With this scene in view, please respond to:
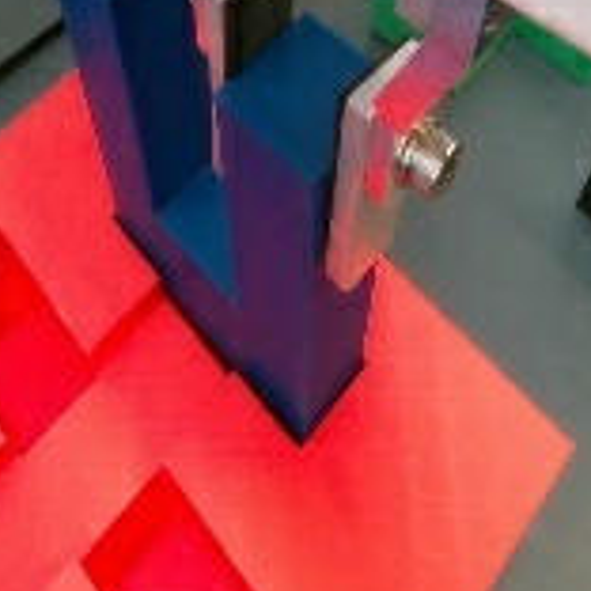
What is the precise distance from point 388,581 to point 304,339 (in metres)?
0.064

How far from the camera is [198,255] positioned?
7.63 inches

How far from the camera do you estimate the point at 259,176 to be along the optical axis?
13.5cm

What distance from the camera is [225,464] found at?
0.631 ft

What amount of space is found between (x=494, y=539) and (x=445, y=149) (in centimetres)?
11.0

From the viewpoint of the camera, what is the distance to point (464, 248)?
293 mm

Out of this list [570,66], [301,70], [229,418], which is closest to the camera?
[301,70]

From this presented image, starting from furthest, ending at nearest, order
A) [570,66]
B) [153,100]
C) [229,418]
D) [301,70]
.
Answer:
[570,66] > [229,418] > [153,100] > [301,70]

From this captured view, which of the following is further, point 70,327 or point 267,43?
point 70,327

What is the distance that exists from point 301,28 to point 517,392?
0.391 feet

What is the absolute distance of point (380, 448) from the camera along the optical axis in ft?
0.639

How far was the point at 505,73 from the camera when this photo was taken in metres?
0.342

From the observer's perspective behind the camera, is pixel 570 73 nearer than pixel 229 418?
No

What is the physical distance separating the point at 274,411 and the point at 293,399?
2.1cm

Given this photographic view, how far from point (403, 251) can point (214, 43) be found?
177mm

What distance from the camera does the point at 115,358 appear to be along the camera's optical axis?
218 millimetres

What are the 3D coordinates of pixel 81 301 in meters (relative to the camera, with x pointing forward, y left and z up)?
(0.216, 0.080, -0.002)

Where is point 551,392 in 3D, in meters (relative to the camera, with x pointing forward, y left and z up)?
(0.263, -0.111, -0.032)

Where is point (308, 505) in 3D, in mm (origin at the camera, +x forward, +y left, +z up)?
(187, -4, -50)

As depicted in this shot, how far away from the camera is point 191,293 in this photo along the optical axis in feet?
0.688

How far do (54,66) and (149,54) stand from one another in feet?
0.692

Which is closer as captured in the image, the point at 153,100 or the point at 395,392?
the point at 153,100

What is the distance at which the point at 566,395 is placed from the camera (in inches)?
10.31
